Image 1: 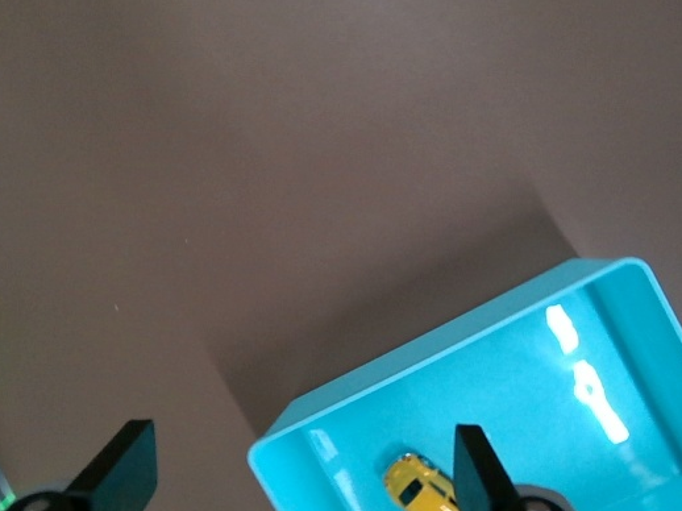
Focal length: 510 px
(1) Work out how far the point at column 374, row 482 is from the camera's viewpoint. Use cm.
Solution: 48.3 centimetres.
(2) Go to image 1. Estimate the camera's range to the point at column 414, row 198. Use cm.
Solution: 45.2 centimetres.
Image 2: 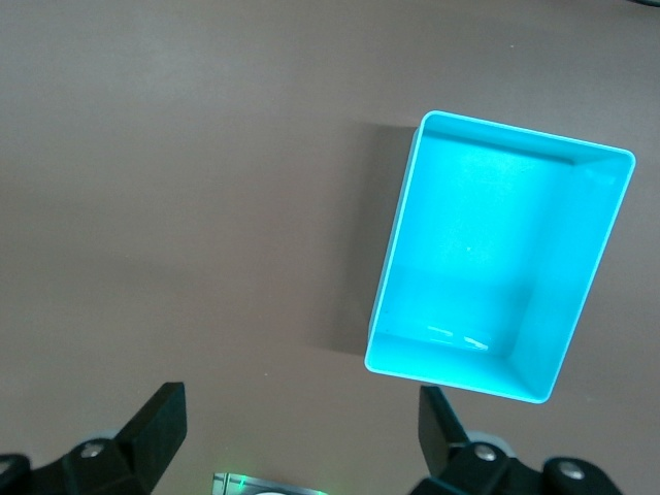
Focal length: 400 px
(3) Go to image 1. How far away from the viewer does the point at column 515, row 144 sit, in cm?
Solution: 43.9 centimetres.
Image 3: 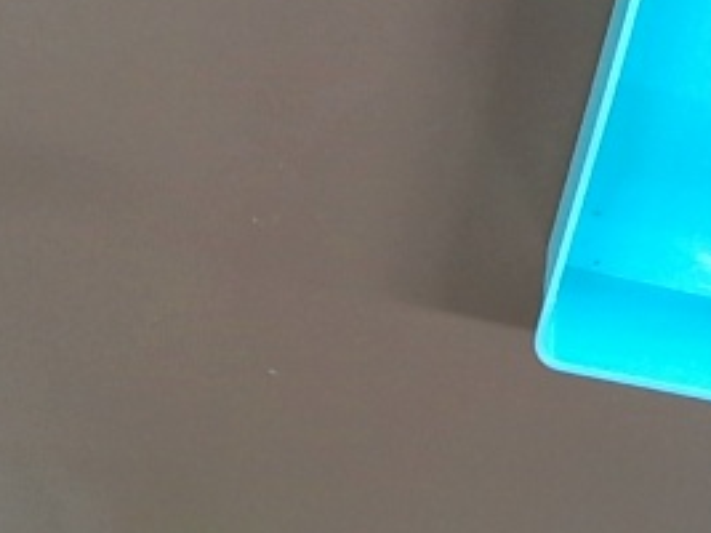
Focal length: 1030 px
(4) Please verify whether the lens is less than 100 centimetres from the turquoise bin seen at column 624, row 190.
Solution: Yes.
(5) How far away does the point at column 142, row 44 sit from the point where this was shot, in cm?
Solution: 55.1 centimetres.
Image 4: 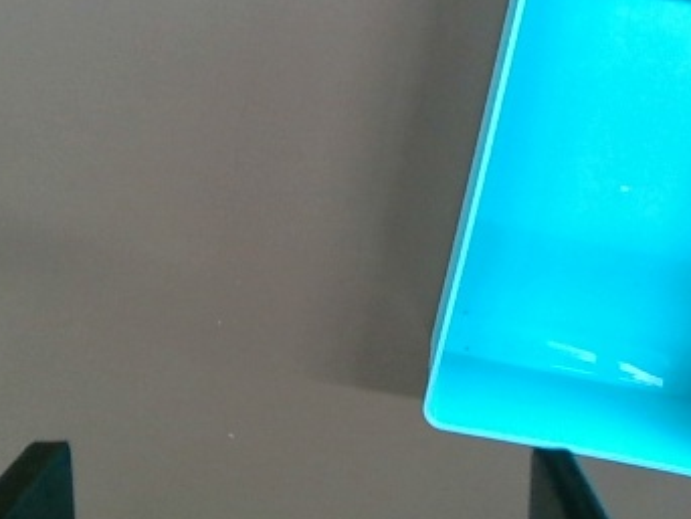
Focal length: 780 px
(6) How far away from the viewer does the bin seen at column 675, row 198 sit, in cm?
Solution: 56.5 centimetres.
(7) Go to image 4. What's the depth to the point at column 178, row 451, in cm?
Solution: 65.5 centimetres.
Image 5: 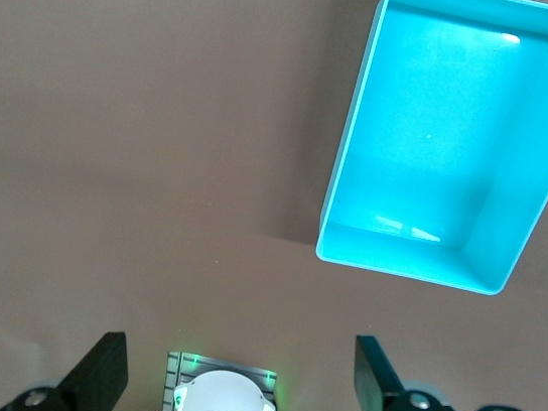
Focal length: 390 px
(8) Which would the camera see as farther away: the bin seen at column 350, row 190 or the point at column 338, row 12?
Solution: The bin seen at column 350, row 190.
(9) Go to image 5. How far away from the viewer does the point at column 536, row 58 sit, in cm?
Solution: 47.7 centimetres.
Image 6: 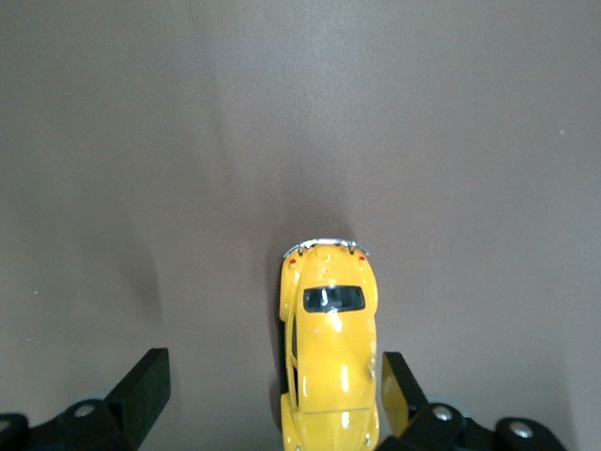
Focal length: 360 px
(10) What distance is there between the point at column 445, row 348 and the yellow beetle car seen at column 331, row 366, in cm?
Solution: 7.7 centimetres.
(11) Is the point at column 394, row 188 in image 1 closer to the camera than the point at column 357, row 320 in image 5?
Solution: Yes.
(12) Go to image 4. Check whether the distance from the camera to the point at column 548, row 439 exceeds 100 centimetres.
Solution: No.
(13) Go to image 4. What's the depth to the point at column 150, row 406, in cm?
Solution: 64.4 centimetres.
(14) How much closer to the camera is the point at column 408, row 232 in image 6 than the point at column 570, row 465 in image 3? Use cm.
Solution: 43.8 centimetres.
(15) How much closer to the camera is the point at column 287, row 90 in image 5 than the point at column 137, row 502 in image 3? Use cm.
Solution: 16.7 centimetres.
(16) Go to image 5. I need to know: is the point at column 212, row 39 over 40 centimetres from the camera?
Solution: Yes.
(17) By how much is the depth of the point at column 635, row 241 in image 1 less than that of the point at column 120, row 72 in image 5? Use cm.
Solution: 7.9 centimetres.
